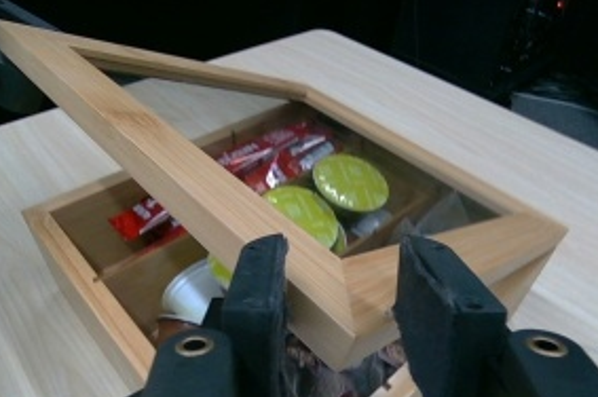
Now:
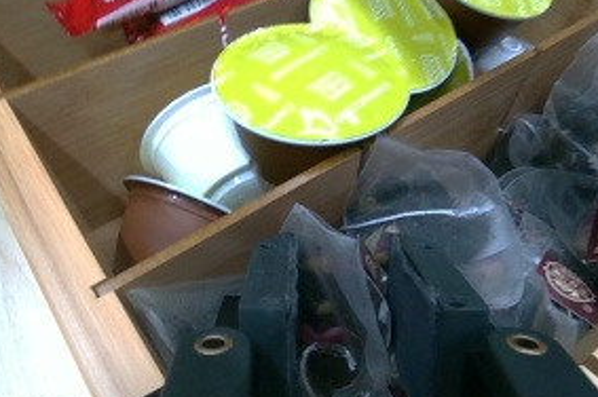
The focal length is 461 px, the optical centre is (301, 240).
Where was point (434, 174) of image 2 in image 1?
hidden
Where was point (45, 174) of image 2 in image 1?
[128, 318]
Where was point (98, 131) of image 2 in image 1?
[140, 290]
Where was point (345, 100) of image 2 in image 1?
hidden
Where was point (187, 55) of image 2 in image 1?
[190, 246]
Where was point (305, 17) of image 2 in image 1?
hidden
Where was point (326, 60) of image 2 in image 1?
hidden
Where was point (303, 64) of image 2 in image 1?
hidden
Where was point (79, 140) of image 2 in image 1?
[130, 296]
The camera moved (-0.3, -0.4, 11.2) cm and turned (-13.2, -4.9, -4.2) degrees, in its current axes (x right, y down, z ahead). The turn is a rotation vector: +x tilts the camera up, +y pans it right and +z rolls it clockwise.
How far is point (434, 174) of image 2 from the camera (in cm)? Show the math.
Match in image 1: hidden, so can't triangulate
Depth by eye ≈ 12.1 cm
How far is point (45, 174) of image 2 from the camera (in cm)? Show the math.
Match in image 1: (128, 318)
Lens distortion: small
Without the rotation = (128, 318) rotated by (13.2, 4.9, 4.2) degrees = (172, 199)
Parallax in x = 172 - 45 = 127 px
Pixels from centre = 172 - 301 = -129 px
Depth = (focal length · move right - pixels from centre · move ahead) / parallax = (461 · (-0.3) - (-129) · 11.2) / 127 = (-138.3 - (-1444.8)) / 127 = 1306.5 / 127 = 10.3 cm
